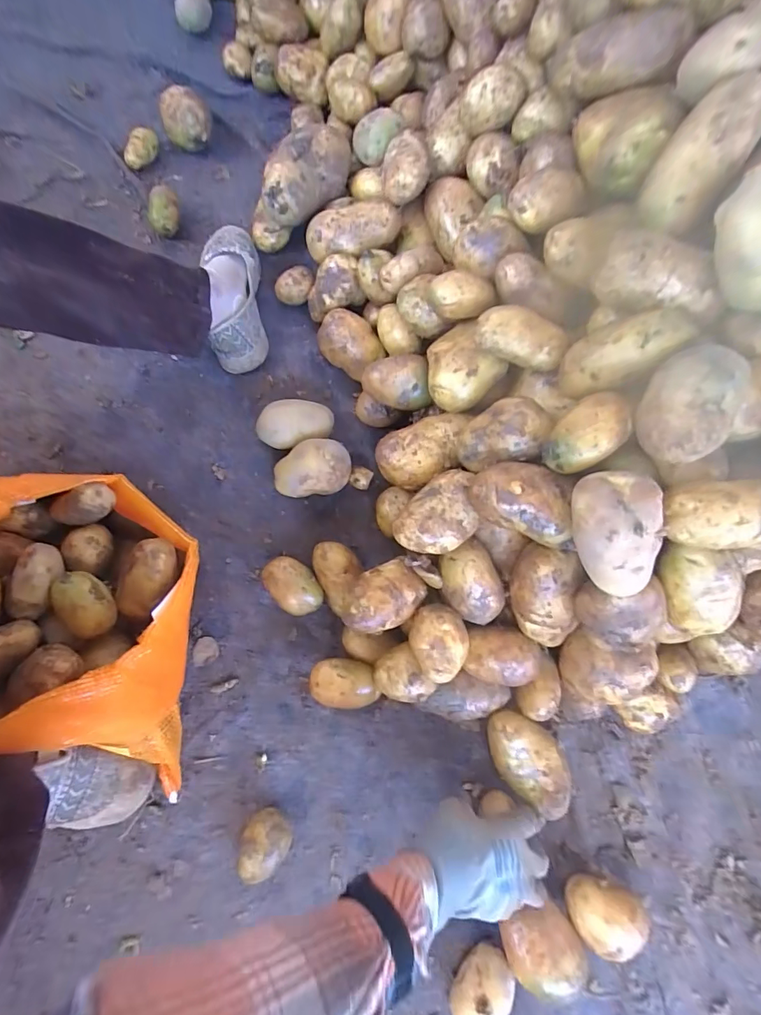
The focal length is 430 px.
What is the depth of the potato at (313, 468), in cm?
55.1
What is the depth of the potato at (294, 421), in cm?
56.3
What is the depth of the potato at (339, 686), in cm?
49.9
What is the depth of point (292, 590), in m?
0.507
